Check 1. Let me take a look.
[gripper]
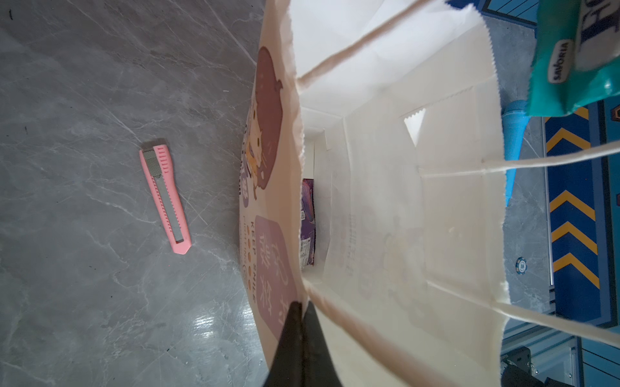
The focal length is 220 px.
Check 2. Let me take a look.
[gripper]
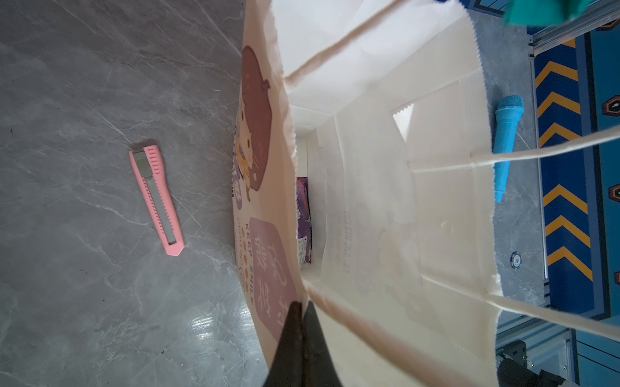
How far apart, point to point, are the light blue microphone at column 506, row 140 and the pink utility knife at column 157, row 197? About 70.8 cm.
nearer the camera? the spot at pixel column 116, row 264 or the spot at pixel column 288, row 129 Looks like the spot at pixel column 288, row 129.
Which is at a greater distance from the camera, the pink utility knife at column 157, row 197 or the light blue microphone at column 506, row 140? The light blue microphone is the farther one.
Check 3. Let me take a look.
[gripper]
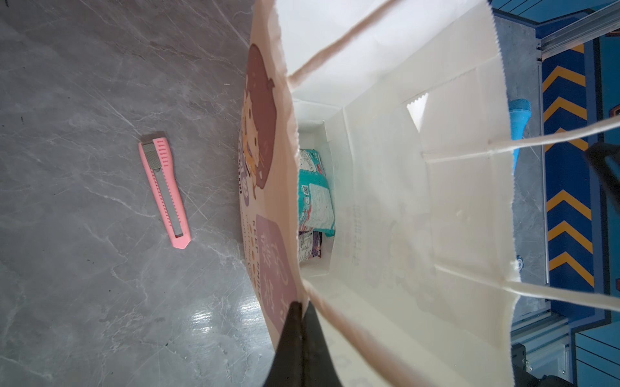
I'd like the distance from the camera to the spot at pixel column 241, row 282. Roughly 33.4 cm.
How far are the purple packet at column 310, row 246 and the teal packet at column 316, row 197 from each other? About 8.1 cm.
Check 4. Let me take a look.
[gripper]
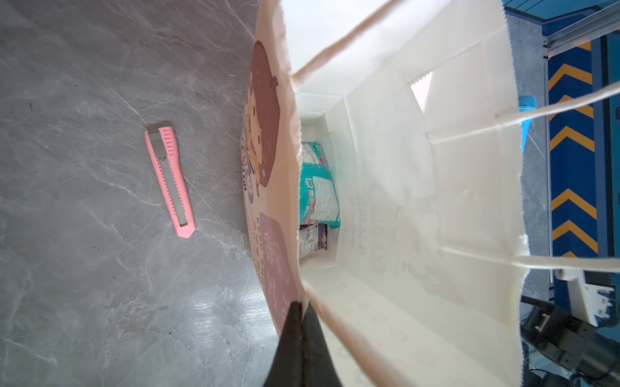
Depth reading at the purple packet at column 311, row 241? 33.6 cm, roughly.
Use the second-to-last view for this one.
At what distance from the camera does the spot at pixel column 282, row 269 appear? 10.8 cm from the camera.
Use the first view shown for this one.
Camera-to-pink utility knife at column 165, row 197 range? Depth: 29.8 cm.
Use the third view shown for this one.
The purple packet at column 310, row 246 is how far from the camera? The camera is 33.1 cm from the purple packet at column 310, row 246.
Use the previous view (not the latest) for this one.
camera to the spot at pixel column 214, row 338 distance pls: Its depth is about 32.2 cm.
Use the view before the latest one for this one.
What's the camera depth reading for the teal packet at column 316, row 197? 29.1 cm.
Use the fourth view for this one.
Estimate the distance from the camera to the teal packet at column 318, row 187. 30.1 cm from the camera.
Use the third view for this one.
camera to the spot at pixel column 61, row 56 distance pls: Approximately 26.7 cm.
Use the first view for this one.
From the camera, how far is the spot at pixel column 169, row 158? I'd estimate 30.0 cm.
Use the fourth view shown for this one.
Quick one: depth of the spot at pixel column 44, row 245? 26.2 cm from the camera.
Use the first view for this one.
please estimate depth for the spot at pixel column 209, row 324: About 32.1 cm.
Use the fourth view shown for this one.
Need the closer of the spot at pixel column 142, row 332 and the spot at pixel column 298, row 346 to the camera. The nearer one is the spot at pixel column 298, row 346.
